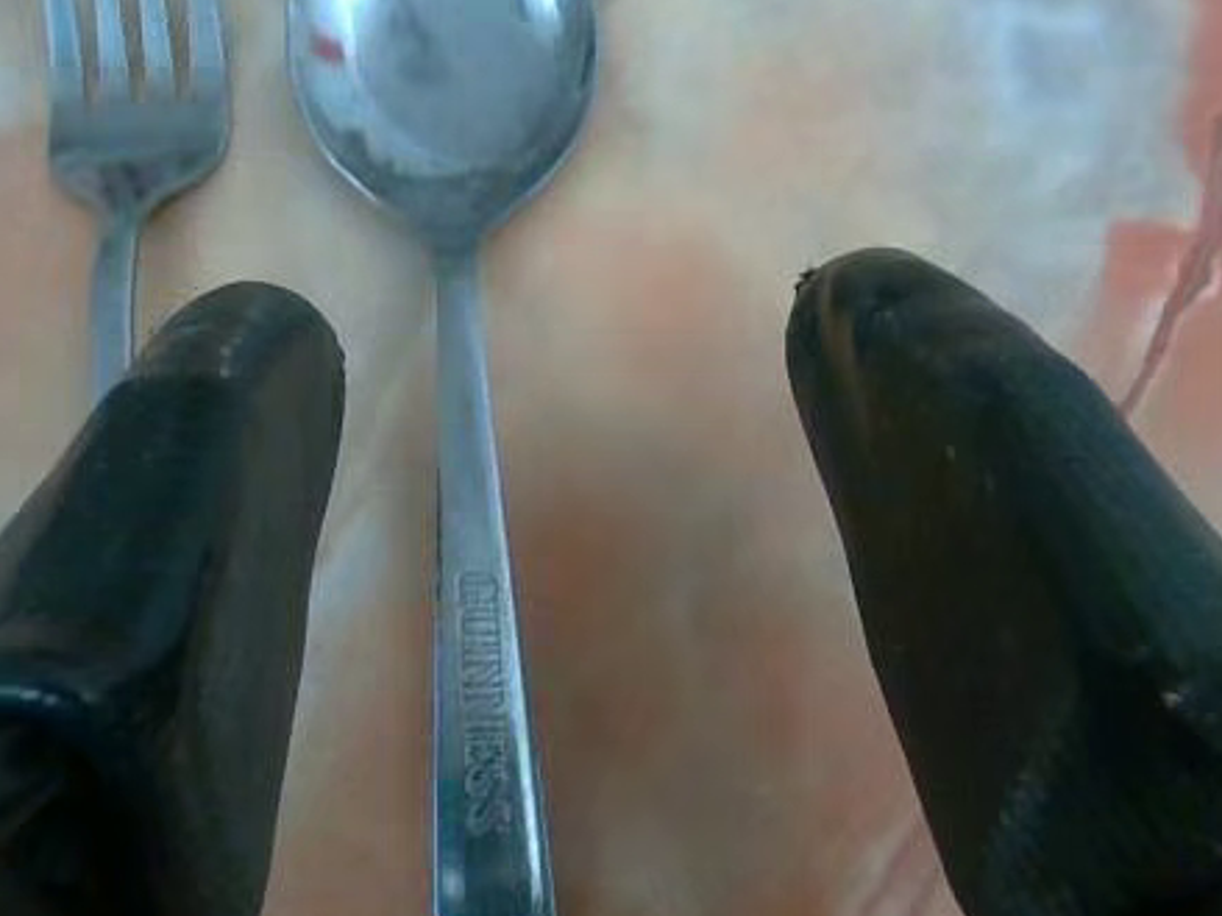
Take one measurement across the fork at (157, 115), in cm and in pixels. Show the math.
Physical size ~ 2.4 cm
Edge pixels: (52, 120), (230, 112)
Size in pixels = sqrt((230 - 52)**2 + (120 - 112)**2) = 178 px
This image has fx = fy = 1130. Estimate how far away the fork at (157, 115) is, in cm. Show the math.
Distance from the camera = focal length * physical size / size in pixels = 1130 * 2.4 / 178 = 15.2 cm
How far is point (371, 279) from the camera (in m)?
0.14
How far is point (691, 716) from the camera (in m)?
0.11
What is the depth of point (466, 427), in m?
0.13
